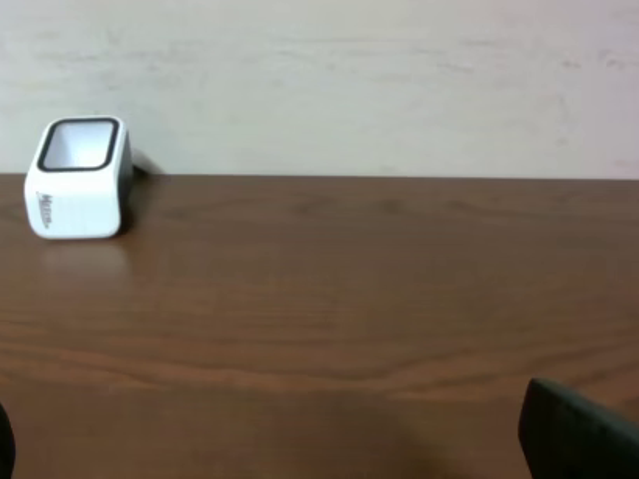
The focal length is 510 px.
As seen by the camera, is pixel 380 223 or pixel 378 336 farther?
pixel 380 223

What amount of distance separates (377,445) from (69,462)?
17.1cm

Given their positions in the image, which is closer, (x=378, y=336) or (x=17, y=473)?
(x=17, y=473)

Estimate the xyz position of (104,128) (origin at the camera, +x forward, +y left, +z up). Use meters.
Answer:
(0.486, 0.216, 0.112)

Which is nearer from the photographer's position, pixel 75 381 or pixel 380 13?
pixel 75 381

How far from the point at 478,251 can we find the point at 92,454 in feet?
1.174

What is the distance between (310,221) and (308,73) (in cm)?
16.4

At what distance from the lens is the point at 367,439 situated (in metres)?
0.288

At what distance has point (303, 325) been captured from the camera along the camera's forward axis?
0.370m

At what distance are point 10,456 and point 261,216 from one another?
0.433m

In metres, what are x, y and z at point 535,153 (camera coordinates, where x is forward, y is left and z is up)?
(0.603, -0.239, 0.097)

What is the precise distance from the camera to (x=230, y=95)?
556 millimetres

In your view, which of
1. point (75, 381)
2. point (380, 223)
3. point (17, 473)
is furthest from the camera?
point (380, 223)

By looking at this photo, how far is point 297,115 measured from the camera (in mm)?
570

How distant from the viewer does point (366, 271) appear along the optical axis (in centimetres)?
43.6

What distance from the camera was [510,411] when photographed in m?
0.314

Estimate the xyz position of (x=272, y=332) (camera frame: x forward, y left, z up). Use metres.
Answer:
(0.363, 0.035, -0.067)

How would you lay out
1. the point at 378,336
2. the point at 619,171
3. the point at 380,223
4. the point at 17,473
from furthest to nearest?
the point at 619,171
the point at 380,223
the point at 378,336
the point at 17,473

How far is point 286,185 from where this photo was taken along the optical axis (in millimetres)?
582

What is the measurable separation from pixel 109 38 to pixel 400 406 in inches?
18.45

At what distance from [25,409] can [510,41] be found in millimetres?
542

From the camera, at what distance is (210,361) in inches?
13.13

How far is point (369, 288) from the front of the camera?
0.416 m
